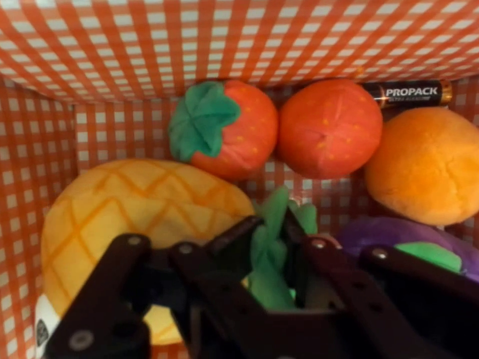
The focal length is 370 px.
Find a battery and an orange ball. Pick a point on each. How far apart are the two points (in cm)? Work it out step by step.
Battery: at (412, 93), depth ~ 20.1 cm
Orange ball: at (432, 168), depth ~ 18.1 cm
Gap in the image plane ~ 4.2 cm
Depth gap = 20.1 - 18.1 = 2.0 cm
Distance = sqrt(gap in the image plane**2 + depth gap**2) = sqrt(4.2**2 + 2.0**2) = 4.7 cm
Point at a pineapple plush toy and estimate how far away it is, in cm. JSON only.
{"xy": [142, 205], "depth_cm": 14.2}
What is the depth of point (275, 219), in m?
0.154
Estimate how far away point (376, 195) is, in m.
0.208
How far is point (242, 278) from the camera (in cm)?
10.0
